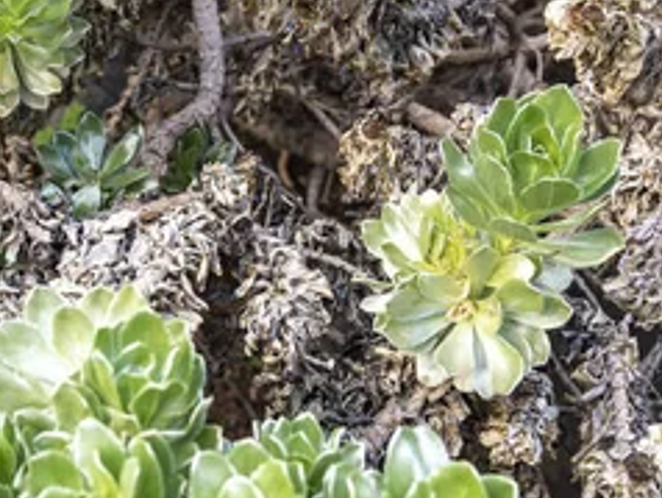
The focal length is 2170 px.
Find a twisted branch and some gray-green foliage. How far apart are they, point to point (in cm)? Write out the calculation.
Twisted branch: at (207, 79), depth ≈ 125.3 cm
Gray-green foliage: at (493, 246), depth ≈ 101.2 cm
Gap across the image ≈ 14.3 cm
Depth gap = 125.3 - 101.2 = 24.1 cm
Total distance = √(gap across the image² + depth gap²) = √(14.3² + 24.1²) = 28.0 cm
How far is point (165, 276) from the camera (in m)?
1.09
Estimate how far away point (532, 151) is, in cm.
100.4
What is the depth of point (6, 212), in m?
1.15
